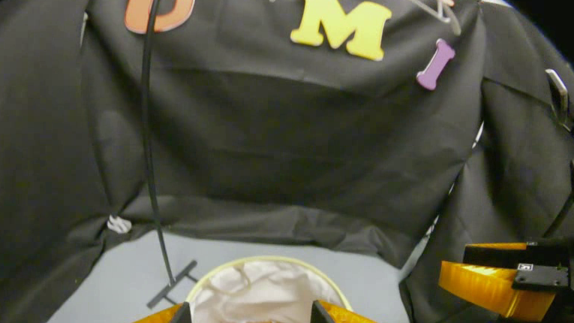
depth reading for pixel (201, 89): 709 mm.
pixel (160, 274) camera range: 882 mm.
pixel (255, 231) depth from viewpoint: 1094 mm.
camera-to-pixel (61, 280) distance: 636 mm.
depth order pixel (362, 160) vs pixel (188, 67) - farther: Pixel (362, 160).
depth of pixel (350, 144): 876 mm.
